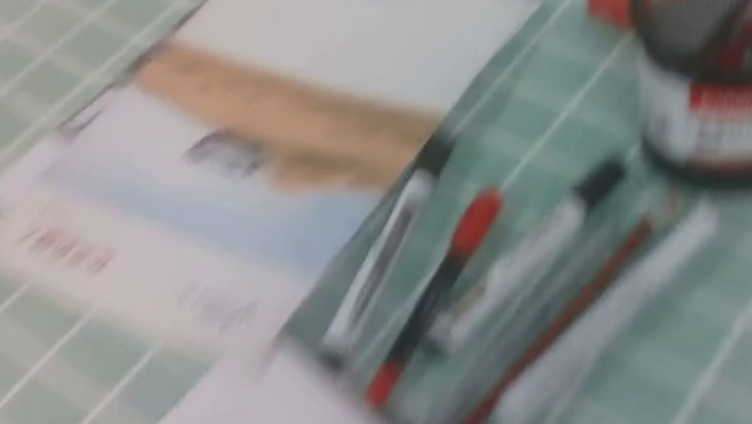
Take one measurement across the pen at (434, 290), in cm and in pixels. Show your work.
Physical span: about 12.8 cm
Opposite edges: (368, 402), (495, 190)
Span in pixels = sqrt((495 - 368)^2 + (402 - 190)^2) = 247 px
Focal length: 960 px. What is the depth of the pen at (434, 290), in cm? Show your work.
Depth = focal length * physical span / span in pixels = 960 * 12.8 / 247 = 49.7 cm
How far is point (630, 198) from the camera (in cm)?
49.7
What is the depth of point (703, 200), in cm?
49.1
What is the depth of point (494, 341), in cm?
45.6
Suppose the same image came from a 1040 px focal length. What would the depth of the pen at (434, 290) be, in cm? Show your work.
Depth = focal length * physical span / span in pixels = 1040 * 12.8 / 247 = 53.9 cm
